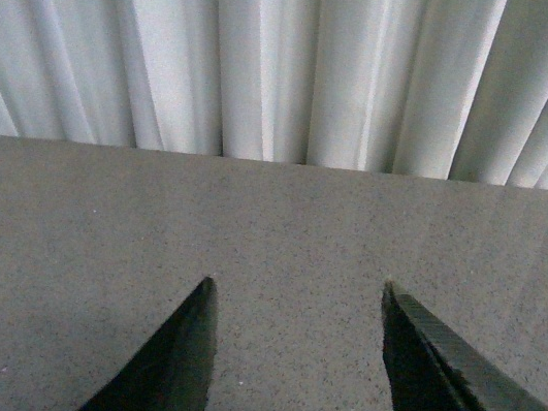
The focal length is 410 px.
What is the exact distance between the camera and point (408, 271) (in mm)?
438

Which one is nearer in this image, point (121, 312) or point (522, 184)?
point (121, 312)

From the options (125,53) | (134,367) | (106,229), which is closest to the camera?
(134,367)

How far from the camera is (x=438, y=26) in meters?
0.483

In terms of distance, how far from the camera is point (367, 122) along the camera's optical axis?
1.823ft

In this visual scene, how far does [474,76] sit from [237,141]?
0.316 meters

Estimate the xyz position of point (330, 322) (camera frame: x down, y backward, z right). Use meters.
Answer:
(0.106, -0.373, 0.051)

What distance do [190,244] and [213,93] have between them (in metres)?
0.239

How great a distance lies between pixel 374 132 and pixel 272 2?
0.703 feet

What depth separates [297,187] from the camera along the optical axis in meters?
0.576

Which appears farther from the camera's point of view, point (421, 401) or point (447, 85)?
point (447, 85)

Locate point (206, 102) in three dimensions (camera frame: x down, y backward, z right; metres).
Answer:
(-0.149, -0.593, -0.097)

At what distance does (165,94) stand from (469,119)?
1.360ft

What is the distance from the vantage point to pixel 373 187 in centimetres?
58.6

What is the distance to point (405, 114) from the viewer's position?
56.1cm

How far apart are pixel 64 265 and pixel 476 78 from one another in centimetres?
51.0

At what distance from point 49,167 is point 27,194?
3.03 inches

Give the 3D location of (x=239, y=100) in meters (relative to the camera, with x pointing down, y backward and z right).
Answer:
(-0.141, -0.555, -0.046)

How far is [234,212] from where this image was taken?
51.5 centimetres

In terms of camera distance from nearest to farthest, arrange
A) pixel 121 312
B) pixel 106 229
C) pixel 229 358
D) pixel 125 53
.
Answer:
pixel 229 358 → pixel 121 312 → pixel 106 229 → pixel 125 53

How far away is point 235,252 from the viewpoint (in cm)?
44.9

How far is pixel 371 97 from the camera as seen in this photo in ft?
1.757

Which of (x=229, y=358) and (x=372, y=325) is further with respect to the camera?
(x=372, y=325)
